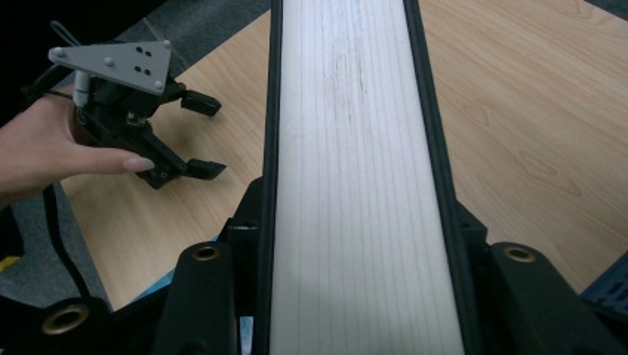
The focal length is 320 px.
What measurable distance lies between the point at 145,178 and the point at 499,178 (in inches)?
13.09

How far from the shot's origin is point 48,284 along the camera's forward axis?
3.445ft

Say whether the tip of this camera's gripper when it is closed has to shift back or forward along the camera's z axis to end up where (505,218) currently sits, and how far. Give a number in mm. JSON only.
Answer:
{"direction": "forward", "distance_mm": 172}

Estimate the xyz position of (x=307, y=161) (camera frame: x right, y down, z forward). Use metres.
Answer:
(-0.001, -0.004, 0.076)

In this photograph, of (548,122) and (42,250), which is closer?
(548,122)

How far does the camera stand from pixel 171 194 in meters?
0.362

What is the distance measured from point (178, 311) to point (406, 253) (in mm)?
45

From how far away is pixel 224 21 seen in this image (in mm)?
1332

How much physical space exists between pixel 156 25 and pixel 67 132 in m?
1.379

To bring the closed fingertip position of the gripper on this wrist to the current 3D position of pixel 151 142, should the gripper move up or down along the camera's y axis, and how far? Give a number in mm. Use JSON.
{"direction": "up", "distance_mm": 38}

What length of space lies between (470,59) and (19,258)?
4.826ft

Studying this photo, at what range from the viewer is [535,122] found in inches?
12.24

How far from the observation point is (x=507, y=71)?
0.337 m

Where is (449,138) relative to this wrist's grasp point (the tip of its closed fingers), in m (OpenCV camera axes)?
(0.128, -0.046, 0.210)

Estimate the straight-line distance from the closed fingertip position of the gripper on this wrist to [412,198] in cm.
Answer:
4.3

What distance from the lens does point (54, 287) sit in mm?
1040

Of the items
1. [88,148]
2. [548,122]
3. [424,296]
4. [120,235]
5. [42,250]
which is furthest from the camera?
[42,250]

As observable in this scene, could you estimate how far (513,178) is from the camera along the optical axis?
11.65 inches

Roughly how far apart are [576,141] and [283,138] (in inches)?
13.18

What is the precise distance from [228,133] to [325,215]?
0.328 meters

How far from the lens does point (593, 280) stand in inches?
10.03

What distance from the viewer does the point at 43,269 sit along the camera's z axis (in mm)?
1073

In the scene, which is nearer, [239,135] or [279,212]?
[279,212]

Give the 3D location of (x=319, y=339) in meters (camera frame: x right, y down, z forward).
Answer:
(0.001, 0.031, 0.062)

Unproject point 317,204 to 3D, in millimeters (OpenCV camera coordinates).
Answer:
(1, 6, 72)

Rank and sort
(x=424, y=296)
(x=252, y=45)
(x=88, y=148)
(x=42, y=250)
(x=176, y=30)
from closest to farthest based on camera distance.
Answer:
(x=424, y=296)
(x=88, y=148)
(x=252, y=45)
(x=42, y=250)
(x=176, y=30)

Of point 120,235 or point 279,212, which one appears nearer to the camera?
point 279,212
